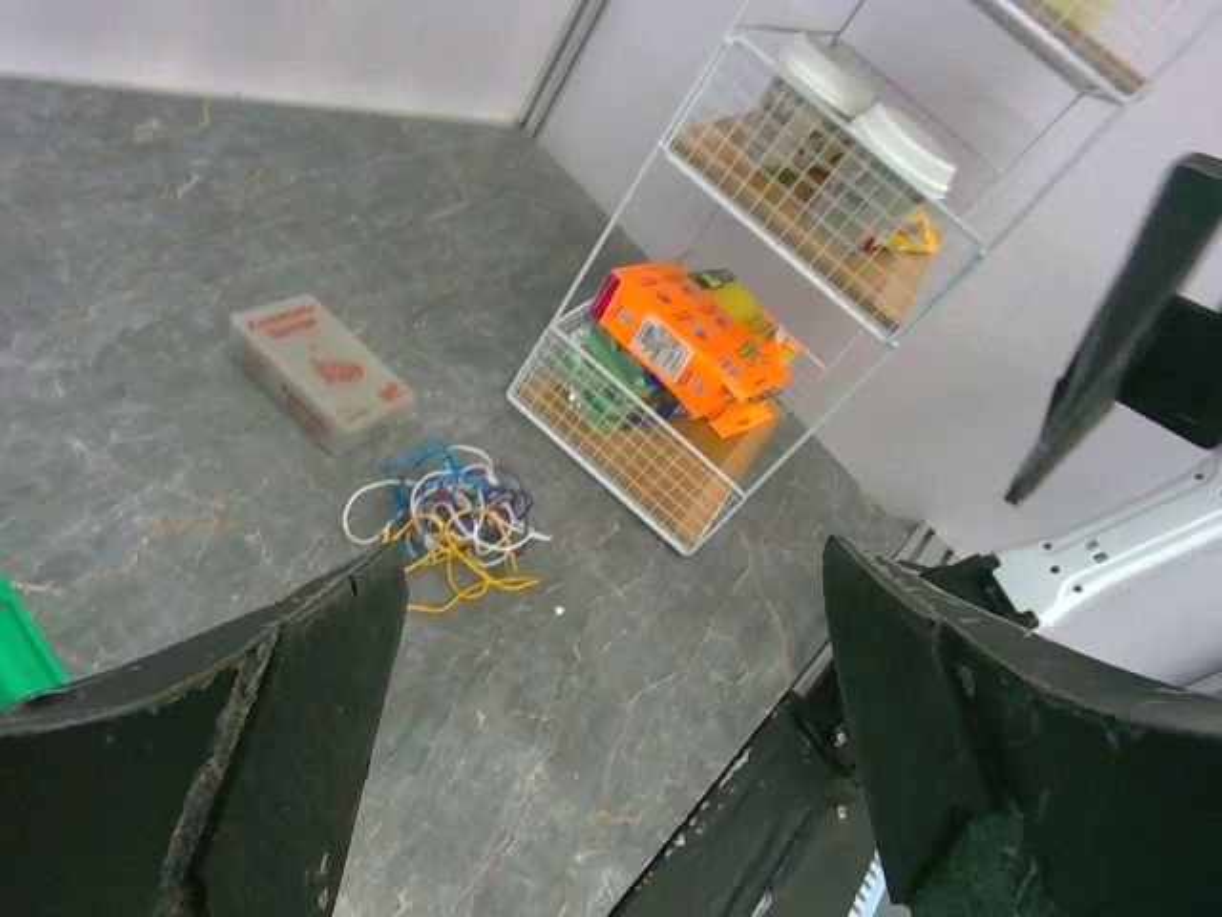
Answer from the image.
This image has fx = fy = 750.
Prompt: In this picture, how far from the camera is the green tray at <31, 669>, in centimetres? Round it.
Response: 29 centimetres.

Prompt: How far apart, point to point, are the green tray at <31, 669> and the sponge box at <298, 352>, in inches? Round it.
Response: 10 inches.

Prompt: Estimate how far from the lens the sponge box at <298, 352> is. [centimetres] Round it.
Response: 49 centimetres.

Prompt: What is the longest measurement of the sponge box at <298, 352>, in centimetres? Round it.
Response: 12 centimetres.

